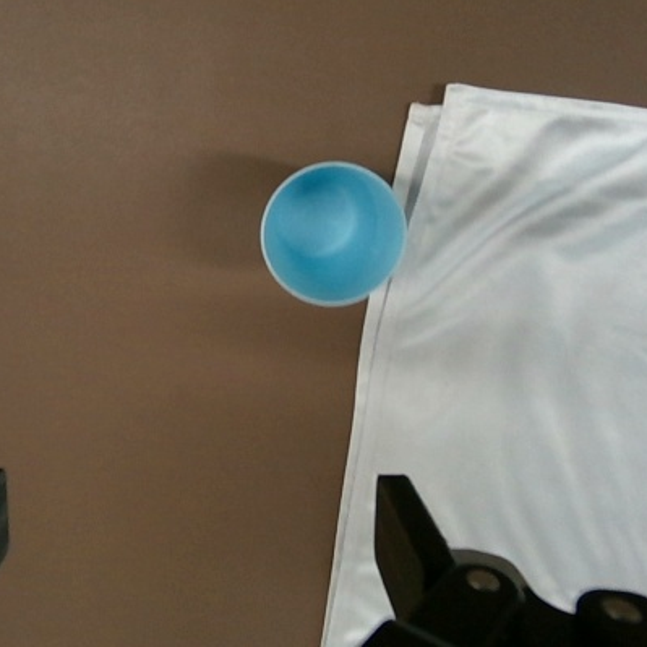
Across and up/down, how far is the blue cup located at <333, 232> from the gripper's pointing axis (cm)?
8 centimetres right and 6 centimetres up.
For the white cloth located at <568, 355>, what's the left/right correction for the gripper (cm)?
24 centimetres right.
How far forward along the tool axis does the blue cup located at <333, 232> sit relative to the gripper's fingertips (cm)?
25 centimetres.
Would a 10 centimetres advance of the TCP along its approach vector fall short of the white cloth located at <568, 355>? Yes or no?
Yes.
